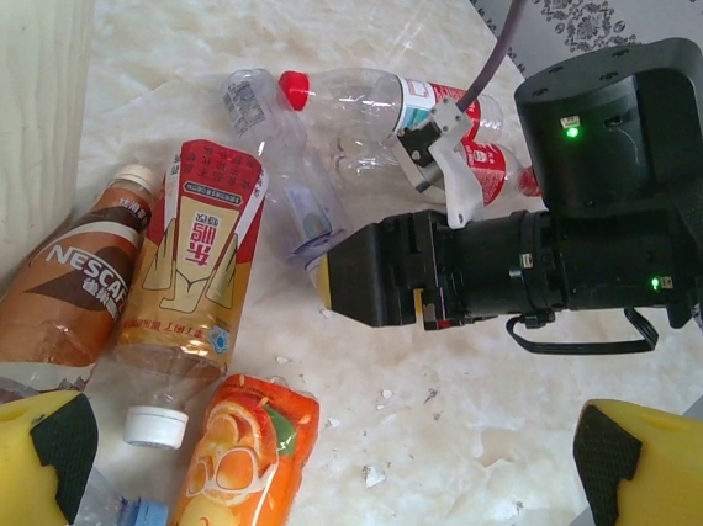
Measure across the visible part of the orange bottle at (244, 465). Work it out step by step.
Real size ≈ 5.6 cm
Edge pixels: (195, 448), (298, 484)
Size in the image = √((298 − 195)² + (484 − 448)²) = 109 px
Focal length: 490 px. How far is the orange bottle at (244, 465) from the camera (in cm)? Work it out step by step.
Depth = focal length × real size / size in the image = 490 × 5.6 / 109 = 25.2 cm
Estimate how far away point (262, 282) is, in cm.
35.3
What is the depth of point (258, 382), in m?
0.260
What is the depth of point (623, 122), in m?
0.191
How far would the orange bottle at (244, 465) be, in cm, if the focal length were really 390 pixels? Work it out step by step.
Depth = focal length × real size / size in the image = 390 × 5.6 / 109 = 20.0 cm
